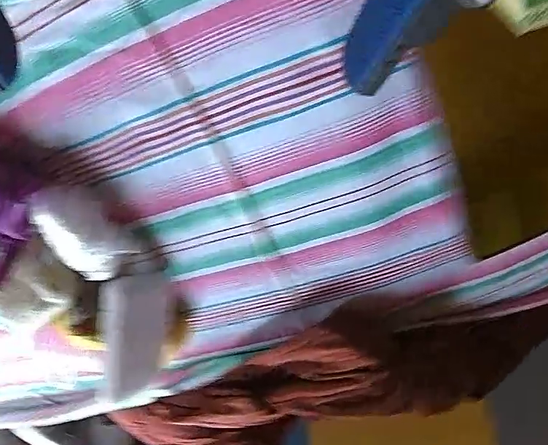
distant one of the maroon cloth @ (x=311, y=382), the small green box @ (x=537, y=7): the maroon cloth
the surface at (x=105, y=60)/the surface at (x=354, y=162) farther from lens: the surface at (x=354, y=162)
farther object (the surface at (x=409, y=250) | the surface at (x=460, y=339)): the surface at (x=460, y=339)
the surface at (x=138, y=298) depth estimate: 0.297 m
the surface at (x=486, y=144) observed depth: 0.274 m
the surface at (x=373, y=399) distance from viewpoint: 0.383 m
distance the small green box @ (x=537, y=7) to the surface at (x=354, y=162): 0.145 m
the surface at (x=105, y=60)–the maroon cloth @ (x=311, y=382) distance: 0.328 m
